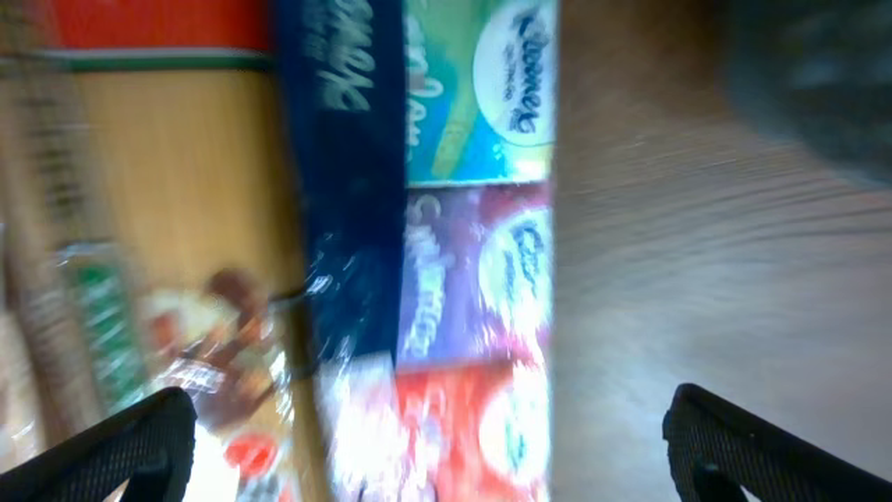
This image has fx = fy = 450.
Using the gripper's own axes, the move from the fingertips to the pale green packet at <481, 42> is 9 mm to the right, 70 mm up and 55 mm forward.
